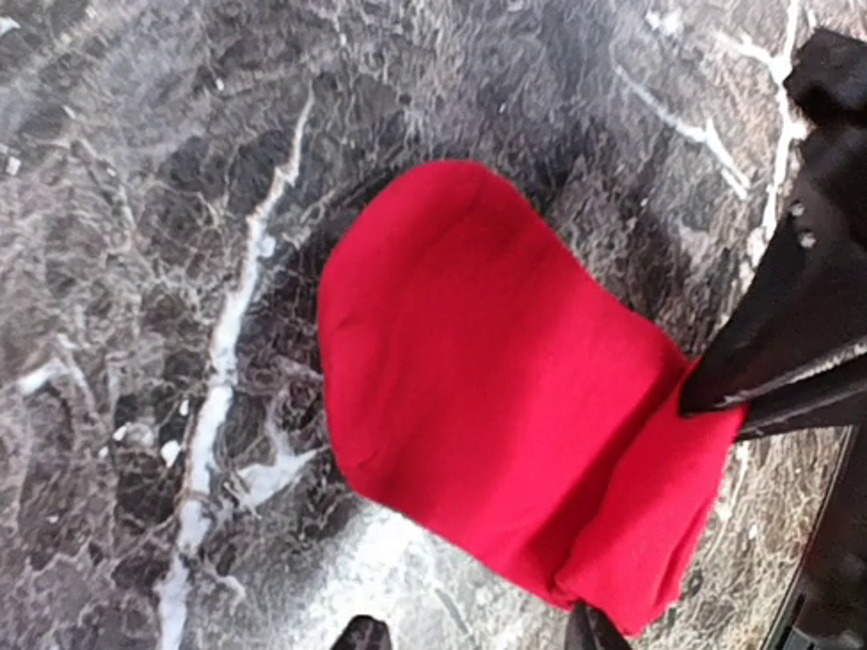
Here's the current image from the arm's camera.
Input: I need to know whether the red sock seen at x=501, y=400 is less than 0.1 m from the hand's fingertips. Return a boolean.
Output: True
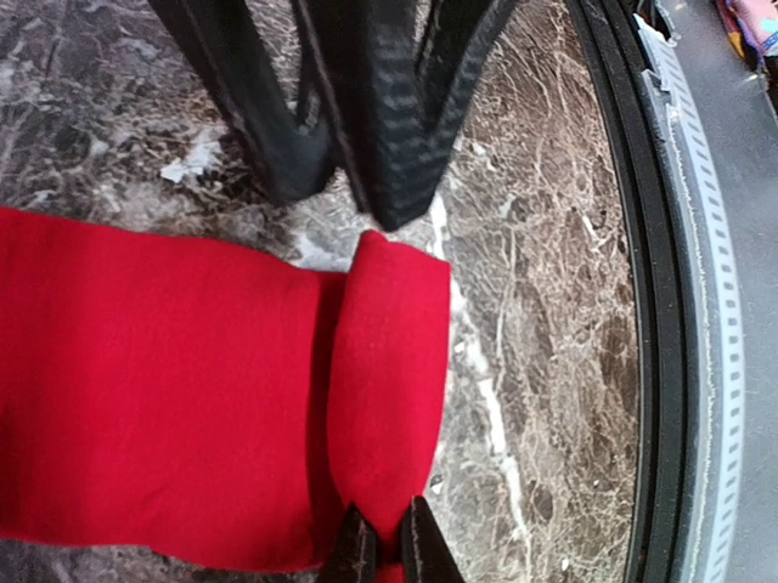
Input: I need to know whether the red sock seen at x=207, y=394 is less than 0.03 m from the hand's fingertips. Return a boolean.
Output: False
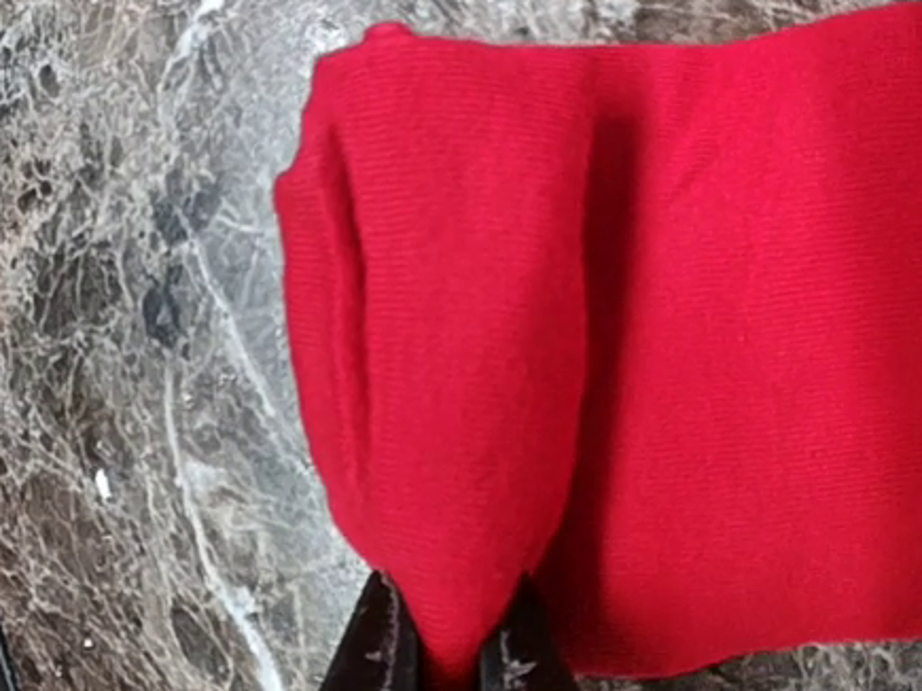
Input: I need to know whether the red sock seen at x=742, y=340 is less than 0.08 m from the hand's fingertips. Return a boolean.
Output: True
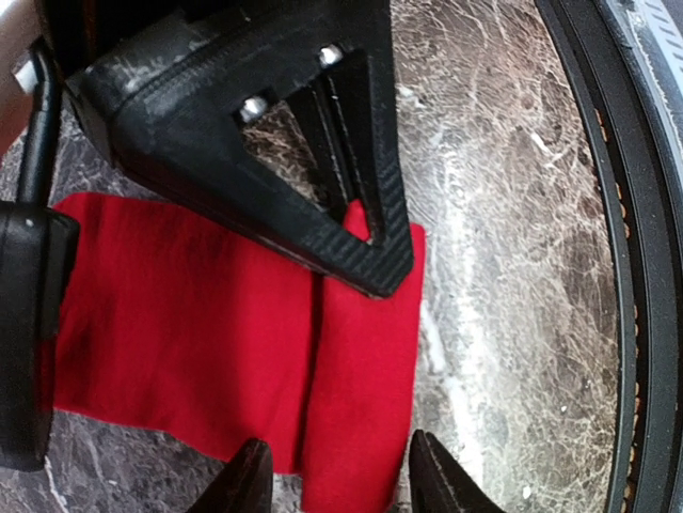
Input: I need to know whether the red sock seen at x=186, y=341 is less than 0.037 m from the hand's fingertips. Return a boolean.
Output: False
